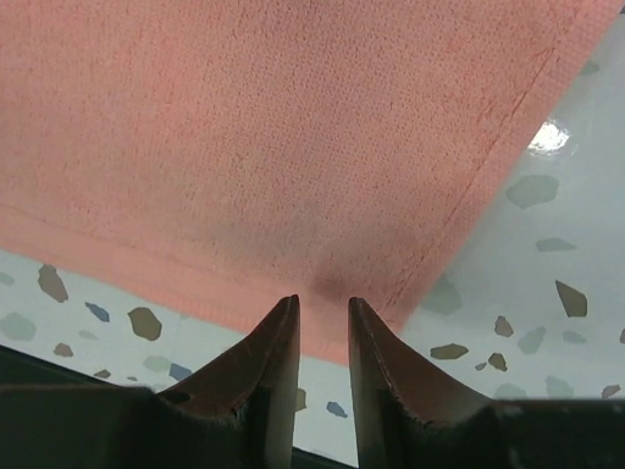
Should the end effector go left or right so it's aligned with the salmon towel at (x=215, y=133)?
Left
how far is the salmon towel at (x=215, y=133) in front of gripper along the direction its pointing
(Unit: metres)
Roughly 0.034 metres
